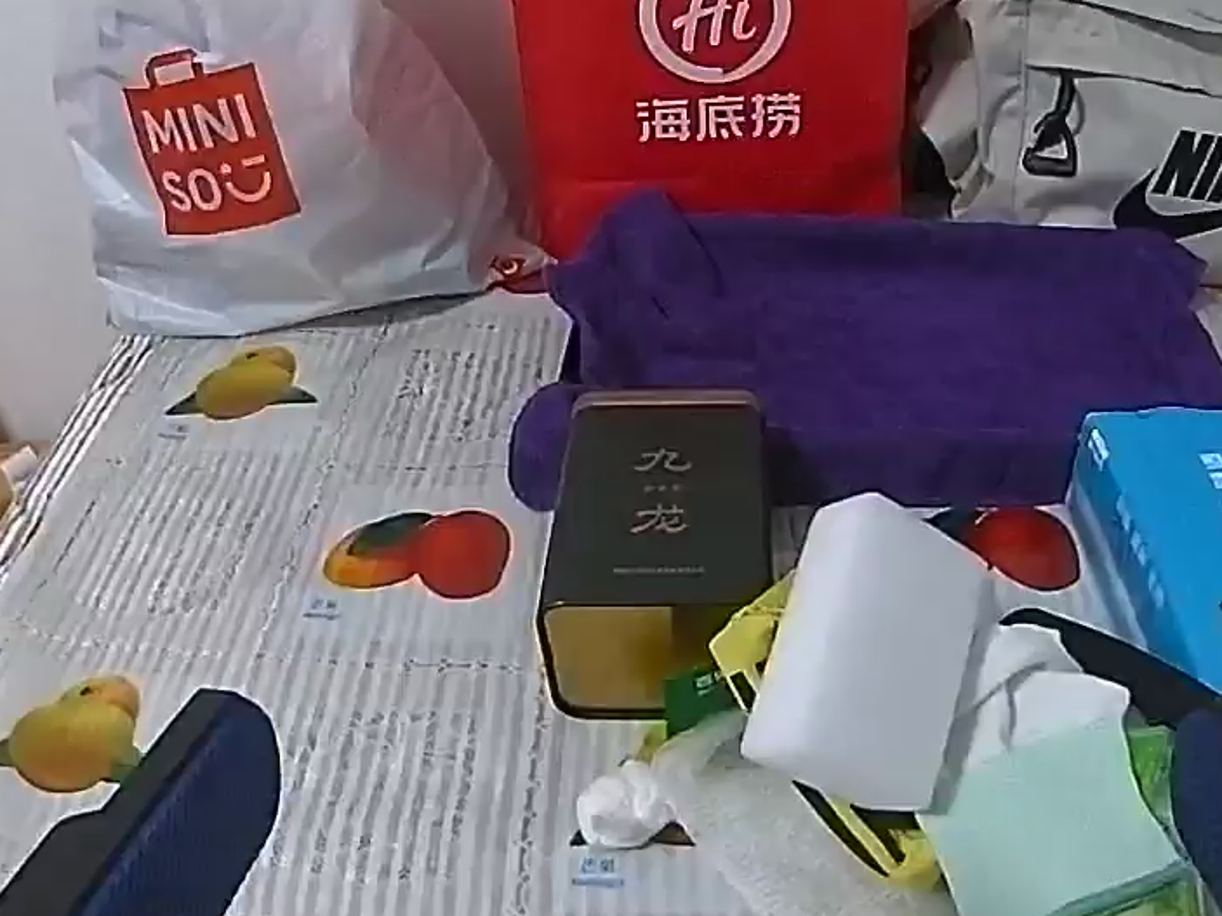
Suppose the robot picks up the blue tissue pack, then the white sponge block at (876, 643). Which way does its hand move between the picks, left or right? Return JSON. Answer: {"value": "left"}
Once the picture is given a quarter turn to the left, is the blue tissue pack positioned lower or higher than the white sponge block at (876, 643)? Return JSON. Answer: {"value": "higher"}
